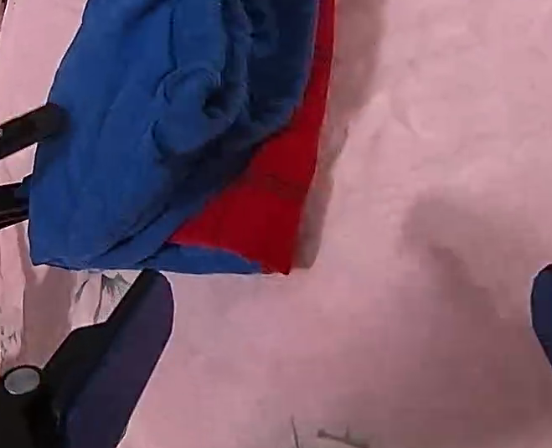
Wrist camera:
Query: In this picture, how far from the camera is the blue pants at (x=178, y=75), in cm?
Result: Approximately 17.2 cm.
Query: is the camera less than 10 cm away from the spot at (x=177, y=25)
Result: Nope.
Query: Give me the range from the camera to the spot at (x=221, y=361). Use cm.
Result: Approximately 21.4 cm.
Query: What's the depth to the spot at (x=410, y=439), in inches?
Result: Approximately 5.9 in.
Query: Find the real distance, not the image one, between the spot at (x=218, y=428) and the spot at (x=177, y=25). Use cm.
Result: Approximately 16.1 cm.
